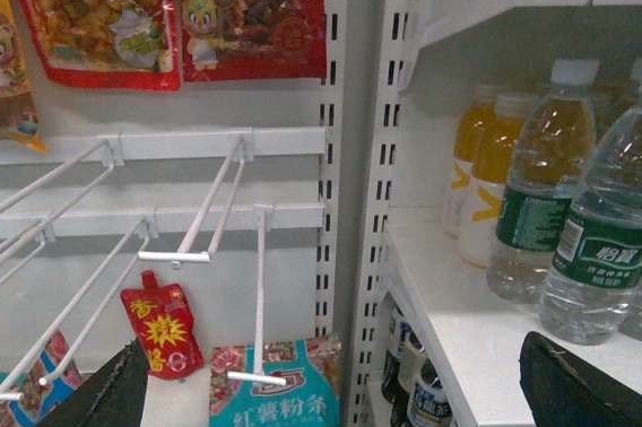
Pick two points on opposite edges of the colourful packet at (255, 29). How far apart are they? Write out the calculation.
Actual span ≈ 14.4 cm
Edges: (182, 29), (324, 29)
Span in pixels = 324 − 182 = 142 px
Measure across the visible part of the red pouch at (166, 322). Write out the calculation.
Actual span ≈ 8.7 cm
Edges: (137, 334), (191, 313)
Span in pixels = √((191 − 137)² + (334 − 313)²) = 58 px
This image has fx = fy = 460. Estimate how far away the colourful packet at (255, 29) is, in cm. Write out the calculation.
Depth = focal length × actual span / span in pixels = 460 × 14.4 / 142 = 46.6 cm
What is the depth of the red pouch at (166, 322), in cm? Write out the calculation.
Depth = focal length × actual span / span in pixels = 460 × 8.7 / 58 = 69.0 cm
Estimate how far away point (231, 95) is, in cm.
52.8
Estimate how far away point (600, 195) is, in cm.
34.2
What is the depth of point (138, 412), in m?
0.095
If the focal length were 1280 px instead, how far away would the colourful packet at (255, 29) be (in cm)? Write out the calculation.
Depth = focal length × actual span / span in pixels = 1280 × 14.4 / 142 = 129.8 cm
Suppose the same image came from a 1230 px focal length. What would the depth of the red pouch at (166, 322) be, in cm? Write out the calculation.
Depth = focal length × actual span / span in pixels = 1230 × 8.7 / 58 = 184.5 cm
